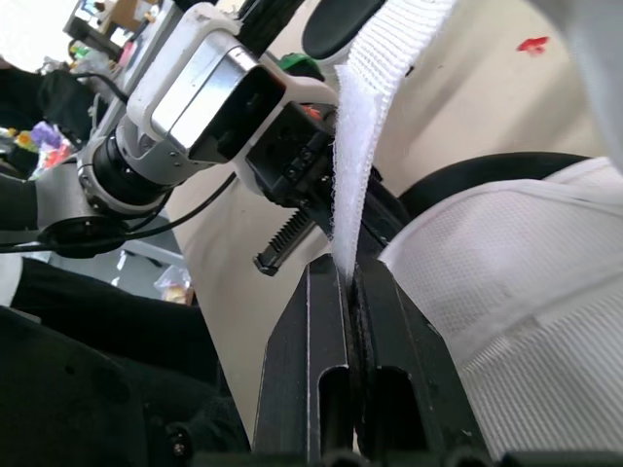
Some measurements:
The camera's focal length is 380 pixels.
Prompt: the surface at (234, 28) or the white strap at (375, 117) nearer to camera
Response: white strap at (375, 117)

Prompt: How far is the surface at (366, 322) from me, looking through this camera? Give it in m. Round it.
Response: 0.07

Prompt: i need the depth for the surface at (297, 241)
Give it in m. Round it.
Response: 0.19

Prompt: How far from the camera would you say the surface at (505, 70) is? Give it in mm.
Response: 194

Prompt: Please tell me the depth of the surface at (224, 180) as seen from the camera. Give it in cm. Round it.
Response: 36

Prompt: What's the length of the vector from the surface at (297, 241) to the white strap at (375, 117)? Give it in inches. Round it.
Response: 5

